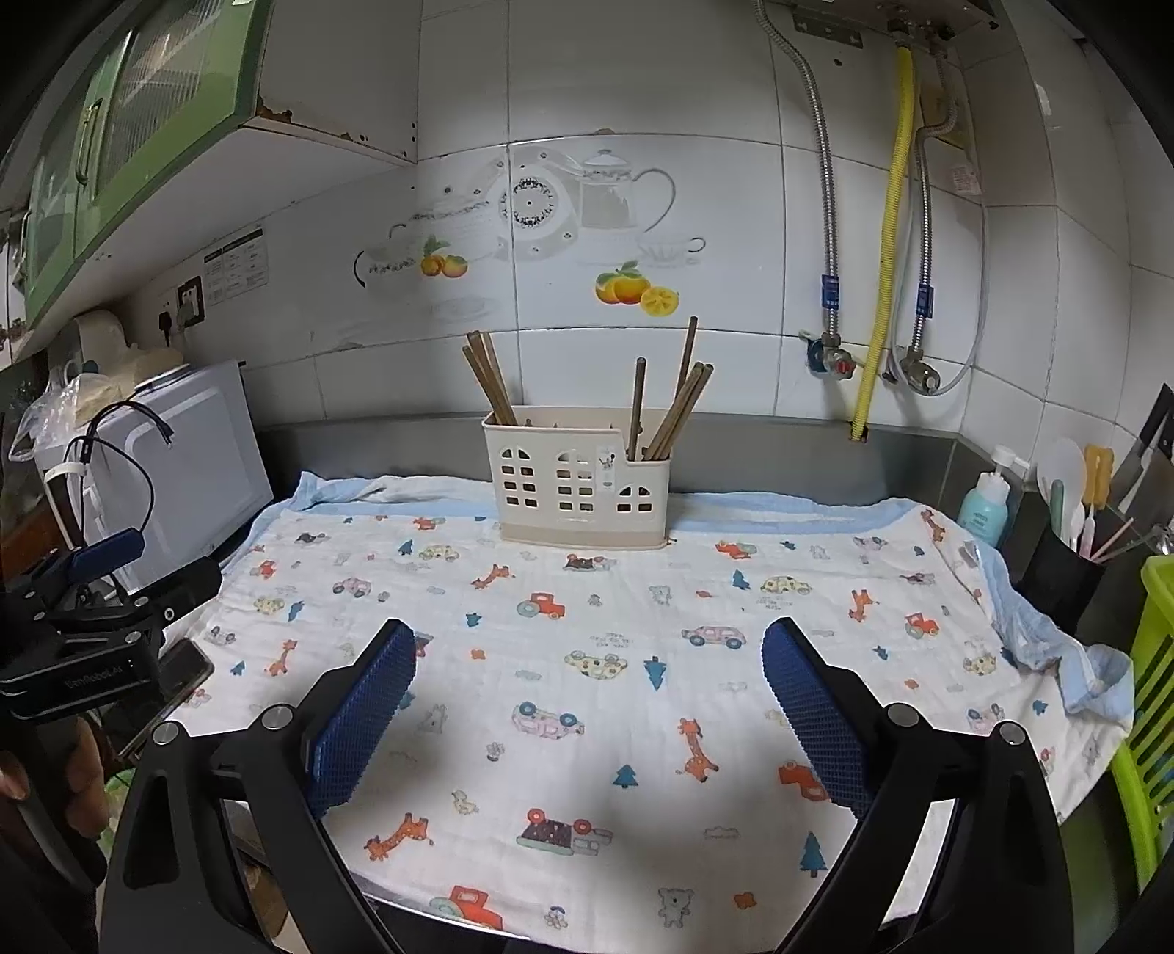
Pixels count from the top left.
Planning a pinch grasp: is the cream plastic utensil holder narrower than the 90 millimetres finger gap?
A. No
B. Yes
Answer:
A.
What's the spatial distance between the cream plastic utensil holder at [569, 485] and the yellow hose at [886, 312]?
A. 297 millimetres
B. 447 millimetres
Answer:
B.
